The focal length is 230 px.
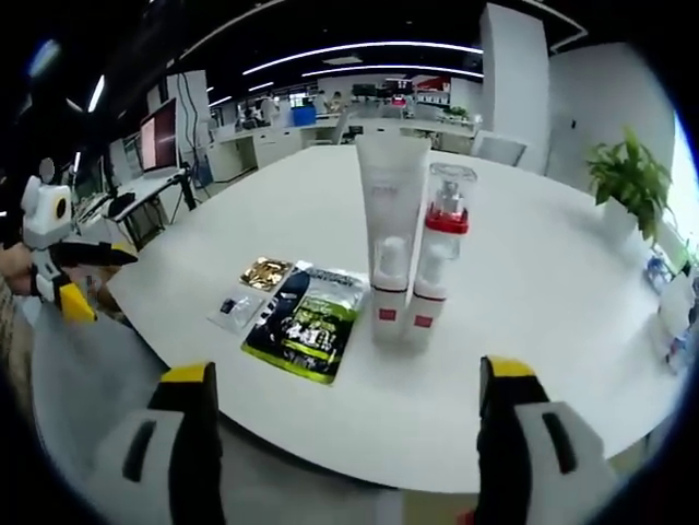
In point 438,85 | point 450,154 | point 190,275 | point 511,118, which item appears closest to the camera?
point 190,275

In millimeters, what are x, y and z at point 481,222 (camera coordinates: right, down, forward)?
(274, -79, 411)

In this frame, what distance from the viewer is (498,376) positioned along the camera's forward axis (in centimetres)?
7.2

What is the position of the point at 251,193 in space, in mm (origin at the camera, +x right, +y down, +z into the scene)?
(-289, -204, 630)

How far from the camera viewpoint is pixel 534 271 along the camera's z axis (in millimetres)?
288

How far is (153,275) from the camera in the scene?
0.349m

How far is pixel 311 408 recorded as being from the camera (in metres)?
0.176

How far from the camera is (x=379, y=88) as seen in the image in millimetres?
3893

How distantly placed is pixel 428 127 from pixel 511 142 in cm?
146.5

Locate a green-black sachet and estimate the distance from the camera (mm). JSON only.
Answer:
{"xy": [309, 323], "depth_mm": 250}

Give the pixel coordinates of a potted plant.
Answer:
(630, 181)

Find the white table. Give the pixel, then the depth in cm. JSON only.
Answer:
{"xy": [524, 306], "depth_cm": 23.8}

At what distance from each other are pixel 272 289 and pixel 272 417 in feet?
0.575

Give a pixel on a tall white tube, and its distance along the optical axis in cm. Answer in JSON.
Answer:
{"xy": [392, 202], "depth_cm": 18.7}

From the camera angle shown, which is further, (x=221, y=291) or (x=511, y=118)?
(x=511, y=118)

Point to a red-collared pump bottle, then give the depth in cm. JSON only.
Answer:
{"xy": [448, 213], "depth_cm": 17.0}

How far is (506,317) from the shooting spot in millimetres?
231

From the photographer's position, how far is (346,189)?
1.867ft

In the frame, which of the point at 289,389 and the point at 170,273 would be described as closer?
the point at 289,389

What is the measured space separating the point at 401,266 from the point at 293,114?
3097 mm

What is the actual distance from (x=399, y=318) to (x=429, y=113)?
4.861 meters

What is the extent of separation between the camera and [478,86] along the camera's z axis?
324.1 cm
